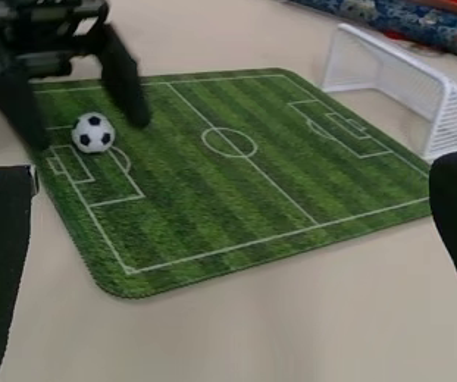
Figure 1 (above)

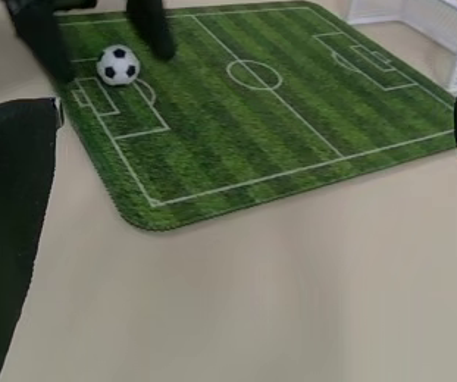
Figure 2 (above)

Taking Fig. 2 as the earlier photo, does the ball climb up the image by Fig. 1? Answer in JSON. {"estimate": "no"}
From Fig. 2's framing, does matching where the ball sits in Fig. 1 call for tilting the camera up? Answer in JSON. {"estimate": "yes"}
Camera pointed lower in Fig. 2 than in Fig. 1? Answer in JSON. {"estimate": "yes"}
